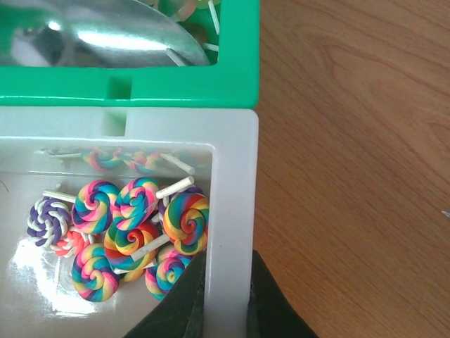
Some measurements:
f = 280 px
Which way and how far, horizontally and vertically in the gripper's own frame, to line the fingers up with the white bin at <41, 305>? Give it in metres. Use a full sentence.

Aligning the claw with the white bin at <41, 305> in gripper coordinates takes 0.096 metres left and 0.053 metres down.

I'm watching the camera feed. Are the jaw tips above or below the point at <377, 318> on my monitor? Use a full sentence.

The jaw tips appear above the point at <377, 318> in the frame.

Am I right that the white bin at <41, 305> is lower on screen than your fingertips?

Yes.

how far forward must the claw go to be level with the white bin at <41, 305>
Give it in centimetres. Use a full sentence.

Along the gripper's pointing direction, the white bin at <41, 305> lies ahead of the fingertips by 2.3 centimetres.

